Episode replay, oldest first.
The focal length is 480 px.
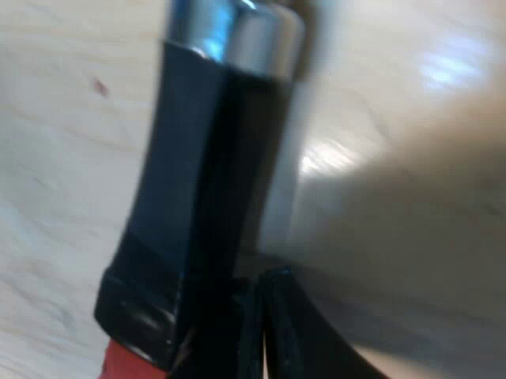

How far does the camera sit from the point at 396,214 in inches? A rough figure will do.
4 inches
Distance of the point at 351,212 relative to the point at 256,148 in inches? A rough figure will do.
1 inch
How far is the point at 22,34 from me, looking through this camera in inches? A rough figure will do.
5 inches
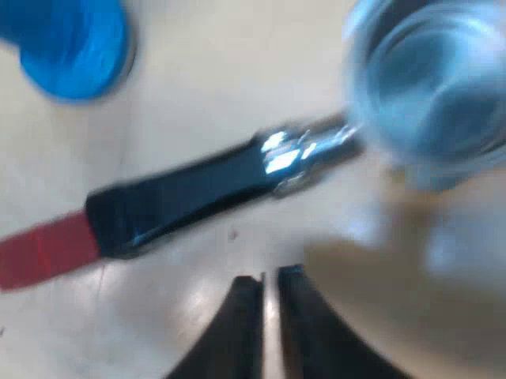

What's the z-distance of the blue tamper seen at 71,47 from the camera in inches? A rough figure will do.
7 inches
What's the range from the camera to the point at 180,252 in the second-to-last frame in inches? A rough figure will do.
4 inches
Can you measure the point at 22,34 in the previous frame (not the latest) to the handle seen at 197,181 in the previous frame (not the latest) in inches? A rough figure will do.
3 inches
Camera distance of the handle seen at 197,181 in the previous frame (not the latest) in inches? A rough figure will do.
4 inches
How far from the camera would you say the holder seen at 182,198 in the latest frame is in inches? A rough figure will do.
7 inches
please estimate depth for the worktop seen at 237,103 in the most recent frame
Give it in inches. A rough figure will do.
8 inches
